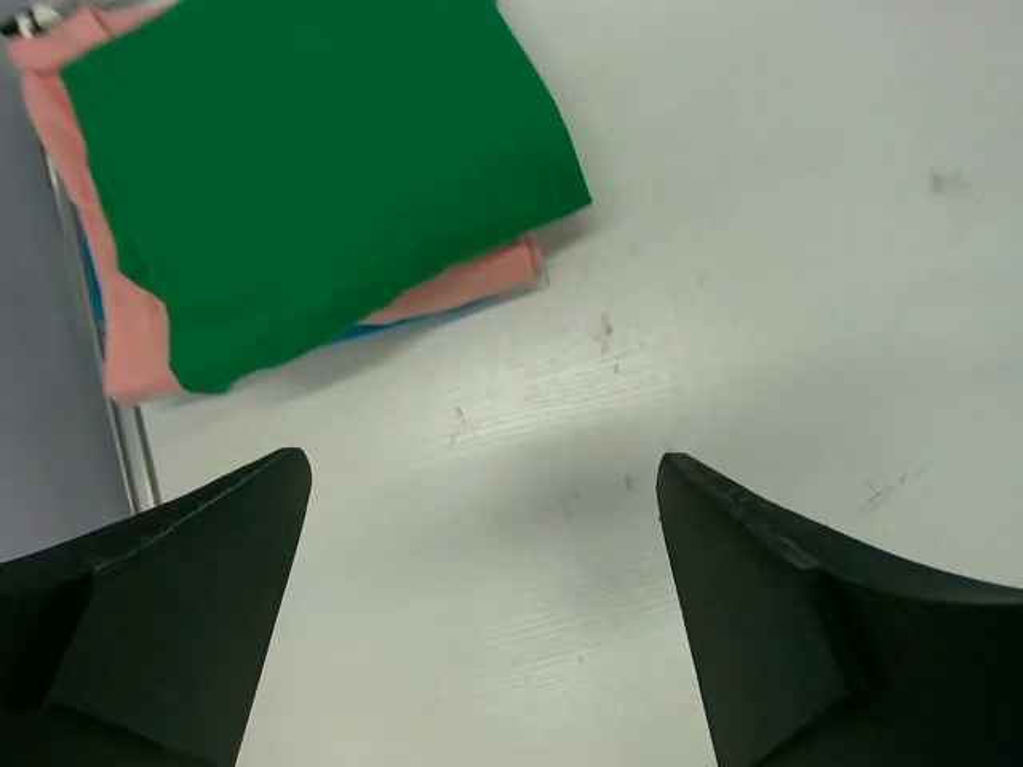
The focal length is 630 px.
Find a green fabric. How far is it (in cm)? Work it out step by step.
Location: (299, 160)
Edge pixels: (117, 241), (513, 40)
Span in pixels = sqrt((513 - 117)^2 + (241 - 40)^2) = 444 px
Actual span: about 22.8 cm
Depth = focal length * actual span / span in pixels = 630 * 22.8 / 444 = 32.4 cm
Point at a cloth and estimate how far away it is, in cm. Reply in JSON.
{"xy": [136, 360], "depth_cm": 33.0}
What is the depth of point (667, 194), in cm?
35.1
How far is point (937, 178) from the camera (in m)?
0.33
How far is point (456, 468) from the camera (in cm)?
36.0
